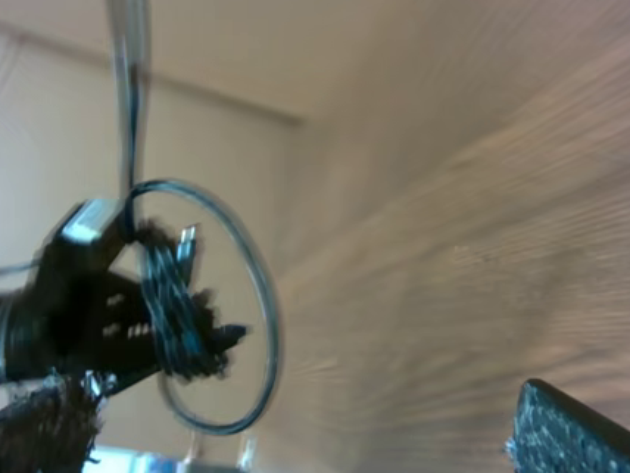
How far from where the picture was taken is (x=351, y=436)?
49.7 centimetres

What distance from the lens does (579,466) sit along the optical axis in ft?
0.250

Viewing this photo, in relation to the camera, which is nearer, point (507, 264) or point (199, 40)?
point (507, 264)

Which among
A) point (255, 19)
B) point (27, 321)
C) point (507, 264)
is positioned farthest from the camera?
point (255, 19)

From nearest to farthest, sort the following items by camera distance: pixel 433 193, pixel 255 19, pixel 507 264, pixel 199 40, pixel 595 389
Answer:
1. pixel 595 389
2. pixel 507 264
3. pixel 433 193
4. pixel 255 19
5. pixel 199 40

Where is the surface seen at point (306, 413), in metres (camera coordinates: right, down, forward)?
(-0.011, 0.239, 0.651)

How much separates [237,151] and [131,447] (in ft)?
2.132

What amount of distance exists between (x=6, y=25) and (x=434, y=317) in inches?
42.19

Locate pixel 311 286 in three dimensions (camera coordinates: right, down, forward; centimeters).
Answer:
(-0.6, 7.8, 75.6)

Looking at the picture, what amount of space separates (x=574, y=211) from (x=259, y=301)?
32.36 inches

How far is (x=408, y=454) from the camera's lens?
383mm

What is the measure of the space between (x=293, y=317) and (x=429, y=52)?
0.493m

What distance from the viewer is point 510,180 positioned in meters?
0.330

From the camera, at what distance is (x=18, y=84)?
980 millimetres

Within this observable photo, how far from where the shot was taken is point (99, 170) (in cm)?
98.9

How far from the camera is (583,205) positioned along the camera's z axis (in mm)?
263

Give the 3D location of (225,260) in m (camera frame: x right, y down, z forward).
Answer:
(-0.193, 0.051, 1.036)

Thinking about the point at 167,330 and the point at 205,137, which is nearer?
the point at 167,330

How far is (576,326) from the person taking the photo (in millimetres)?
252

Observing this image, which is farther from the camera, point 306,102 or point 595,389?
point 306,102

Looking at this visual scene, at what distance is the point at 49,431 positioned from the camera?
79 mm

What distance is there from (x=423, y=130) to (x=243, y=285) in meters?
0.648

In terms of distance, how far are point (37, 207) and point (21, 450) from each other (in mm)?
1016
